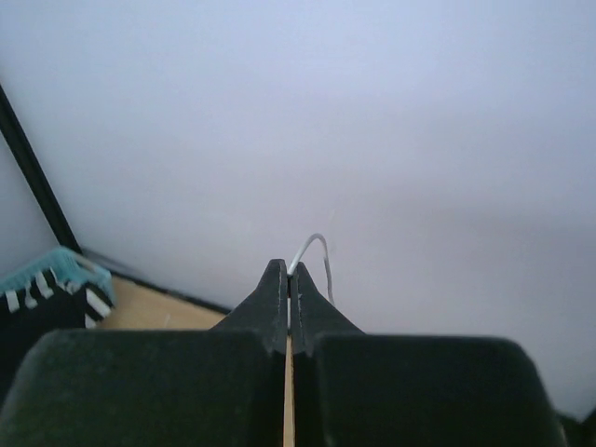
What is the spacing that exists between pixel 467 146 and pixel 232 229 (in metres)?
0.436

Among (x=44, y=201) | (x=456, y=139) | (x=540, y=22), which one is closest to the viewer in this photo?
(x=540, y=22)

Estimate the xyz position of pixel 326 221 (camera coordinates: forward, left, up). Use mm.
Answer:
(602, -43, 8)

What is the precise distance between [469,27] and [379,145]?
0.166 metres

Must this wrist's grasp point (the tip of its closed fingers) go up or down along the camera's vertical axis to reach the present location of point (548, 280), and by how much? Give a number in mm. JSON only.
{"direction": "down", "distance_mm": 60}

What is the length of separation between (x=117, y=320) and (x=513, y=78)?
0.872 meters

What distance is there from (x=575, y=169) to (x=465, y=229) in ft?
0.481

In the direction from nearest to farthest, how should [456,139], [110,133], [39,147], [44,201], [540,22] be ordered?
1. [540,22]
2. [456,139]
3. [110,133]
4. [39,147]
5. [44,201]

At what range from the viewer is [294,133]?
0.529 metres

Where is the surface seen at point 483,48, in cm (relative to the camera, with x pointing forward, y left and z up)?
(38.3, -19.4, 18.7)

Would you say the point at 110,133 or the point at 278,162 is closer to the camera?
the point at 278,162

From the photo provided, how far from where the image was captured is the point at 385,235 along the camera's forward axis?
0.573m

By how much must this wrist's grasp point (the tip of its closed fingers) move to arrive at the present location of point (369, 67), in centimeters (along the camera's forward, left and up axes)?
(28.7, -8.8, 20.8)

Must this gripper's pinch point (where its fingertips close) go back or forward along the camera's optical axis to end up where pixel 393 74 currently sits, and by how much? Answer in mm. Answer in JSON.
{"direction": "forward", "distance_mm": 282}

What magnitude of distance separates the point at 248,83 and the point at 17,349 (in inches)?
24.48

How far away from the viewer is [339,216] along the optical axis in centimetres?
58.6

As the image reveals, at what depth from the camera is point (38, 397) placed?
0.030 metres

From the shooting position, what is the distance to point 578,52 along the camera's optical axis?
357 millimetres

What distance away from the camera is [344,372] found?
0.033 m

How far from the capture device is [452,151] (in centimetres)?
45.8

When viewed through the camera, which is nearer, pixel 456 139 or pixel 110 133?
pixel 456 139

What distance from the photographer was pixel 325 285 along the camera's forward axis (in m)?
0.694

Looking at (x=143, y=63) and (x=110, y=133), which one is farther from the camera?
(x=110, y=133)

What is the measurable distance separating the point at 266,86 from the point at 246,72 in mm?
34

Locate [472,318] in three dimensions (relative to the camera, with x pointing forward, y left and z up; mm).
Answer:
(605, -287, -155)

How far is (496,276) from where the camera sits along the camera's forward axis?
539mm

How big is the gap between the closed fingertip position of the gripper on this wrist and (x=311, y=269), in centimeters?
53.9
